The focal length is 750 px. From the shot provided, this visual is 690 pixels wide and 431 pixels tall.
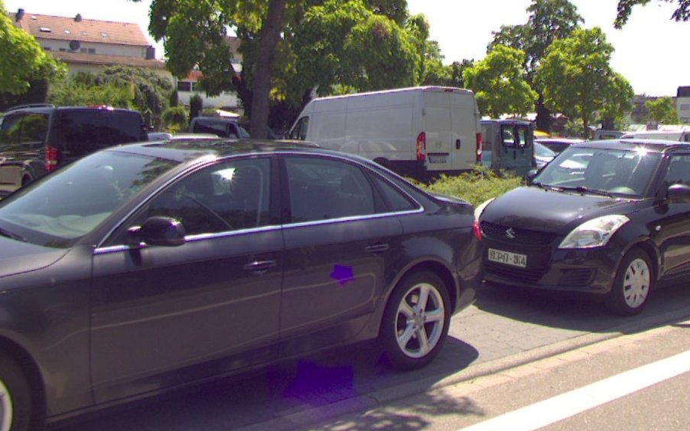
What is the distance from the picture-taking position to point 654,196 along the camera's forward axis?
6.87m

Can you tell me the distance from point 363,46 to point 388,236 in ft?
85.7

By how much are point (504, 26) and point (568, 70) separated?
49.5ft

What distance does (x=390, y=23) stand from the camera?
103ft

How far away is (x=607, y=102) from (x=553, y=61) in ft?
18.7

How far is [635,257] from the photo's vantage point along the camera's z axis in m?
6.57

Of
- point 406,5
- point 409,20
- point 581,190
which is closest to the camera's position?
point 581,190

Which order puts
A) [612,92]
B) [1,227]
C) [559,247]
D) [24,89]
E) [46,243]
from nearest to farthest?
1. [46,243]
2. [1,227]
3. [559,247]
4. [24,89]
5. [612,92]

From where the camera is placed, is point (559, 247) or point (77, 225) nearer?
point (77, 225)

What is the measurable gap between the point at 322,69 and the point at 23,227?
87.7 ft

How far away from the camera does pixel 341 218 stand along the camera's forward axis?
4.58 meters

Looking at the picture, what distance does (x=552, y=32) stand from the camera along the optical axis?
62.9m

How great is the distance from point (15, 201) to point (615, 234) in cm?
464

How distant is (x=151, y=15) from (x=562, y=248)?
30.9 metres

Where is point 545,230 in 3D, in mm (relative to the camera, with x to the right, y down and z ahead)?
(1743, 117, 6548)

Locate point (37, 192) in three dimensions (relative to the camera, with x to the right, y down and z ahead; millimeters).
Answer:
(-1861, -139, 4605)

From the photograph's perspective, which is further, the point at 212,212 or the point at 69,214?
the point at 212,212

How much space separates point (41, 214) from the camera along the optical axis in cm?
405

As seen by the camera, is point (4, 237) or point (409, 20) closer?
point (4, 237)

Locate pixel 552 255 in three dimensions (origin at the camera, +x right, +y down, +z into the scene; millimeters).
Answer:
(1754, 318, 6389)

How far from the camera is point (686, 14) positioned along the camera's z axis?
619 inches

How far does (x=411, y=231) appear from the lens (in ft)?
15.9

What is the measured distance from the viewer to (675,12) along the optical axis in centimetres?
1586
